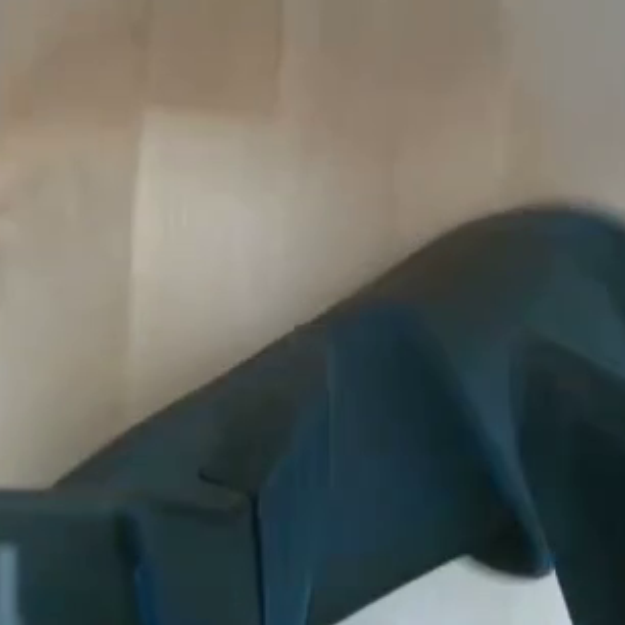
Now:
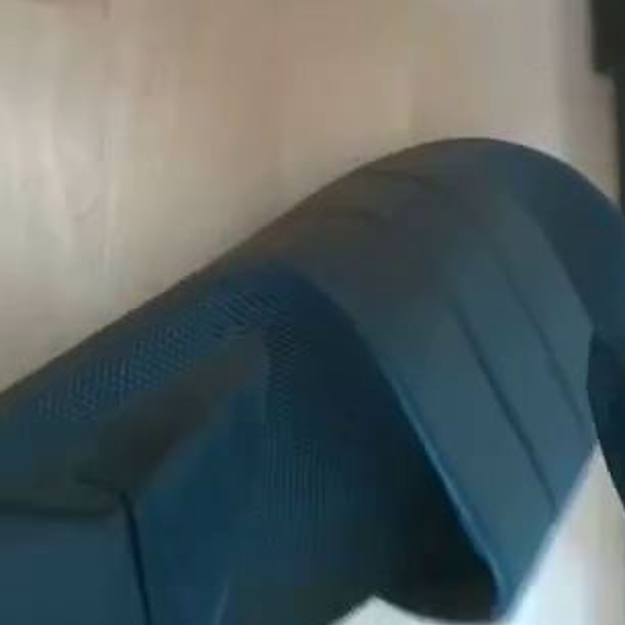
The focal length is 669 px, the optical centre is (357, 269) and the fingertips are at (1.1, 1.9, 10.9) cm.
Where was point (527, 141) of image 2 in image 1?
[608, 198]
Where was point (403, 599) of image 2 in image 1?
[484, 555]
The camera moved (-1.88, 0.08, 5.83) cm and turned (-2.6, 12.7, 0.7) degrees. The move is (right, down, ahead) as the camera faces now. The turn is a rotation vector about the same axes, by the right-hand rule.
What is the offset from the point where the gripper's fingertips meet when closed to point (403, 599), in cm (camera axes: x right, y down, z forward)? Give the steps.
Match in image 1: (484, 555)
Lens distortion: small
Without the rotation = (484, 555) rotated by (2.6, -12.7, -0.7) degrees = (336, 514)
Parallax in y = 514 - 599 = -85 px
Pixels from centre = 514 - 269 = 245 px
Depth = (focal length * move down - pixels from centre * move ahead) / parallax = (669 * 0.08 - 245 * 5.83) / (-85) = (53.52 - 1428.35) / (-85) = -1374.83 / (-85) = 16.2 cm
Right of the camera = (x - centre x) * depth / focal length = (403 - 357) * 16.2 / 669 = 1.1 cm
Down from the camera = (y - centre y) * depth / focal length = (599 - 269) * 16.2 / 669 = 8.0 cm
From the fingertips = (right, down, depth) - fingertips = (1.1, 8.0, 16.2) - (1.1, 1.9, 10.9) = (0.0, 6.1, 5.3) cm
Would the fingertips close on that exact spot? no
